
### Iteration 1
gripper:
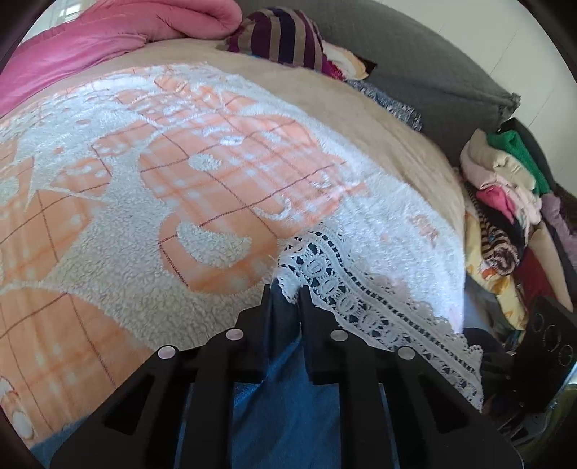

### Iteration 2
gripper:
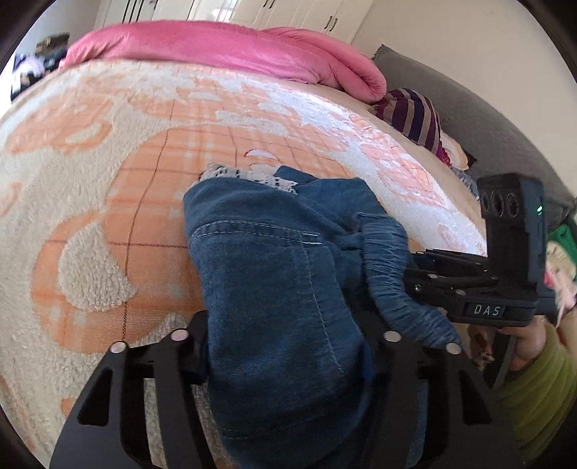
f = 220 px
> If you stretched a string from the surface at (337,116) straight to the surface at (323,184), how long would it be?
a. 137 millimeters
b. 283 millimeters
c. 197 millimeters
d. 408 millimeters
d
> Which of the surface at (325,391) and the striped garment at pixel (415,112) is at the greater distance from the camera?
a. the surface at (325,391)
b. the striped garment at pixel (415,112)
b
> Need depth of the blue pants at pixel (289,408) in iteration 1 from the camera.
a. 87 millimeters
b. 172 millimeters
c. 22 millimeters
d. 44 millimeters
a
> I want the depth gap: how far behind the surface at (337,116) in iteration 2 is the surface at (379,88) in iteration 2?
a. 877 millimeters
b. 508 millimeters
b
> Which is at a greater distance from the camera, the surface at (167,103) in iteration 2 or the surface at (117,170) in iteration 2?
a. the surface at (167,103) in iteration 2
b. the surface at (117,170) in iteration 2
a
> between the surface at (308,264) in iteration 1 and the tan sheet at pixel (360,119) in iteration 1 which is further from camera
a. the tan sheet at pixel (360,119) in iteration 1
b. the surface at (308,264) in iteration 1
a
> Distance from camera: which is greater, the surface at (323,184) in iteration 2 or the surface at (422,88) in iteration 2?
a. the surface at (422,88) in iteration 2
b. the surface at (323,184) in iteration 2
a
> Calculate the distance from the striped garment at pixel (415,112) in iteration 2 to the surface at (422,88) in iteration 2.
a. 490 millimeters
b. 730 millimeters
b
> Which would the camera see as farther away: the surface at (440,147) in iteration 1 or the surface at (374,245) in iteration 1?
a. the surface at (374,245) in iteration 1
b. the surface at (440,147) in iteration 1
b
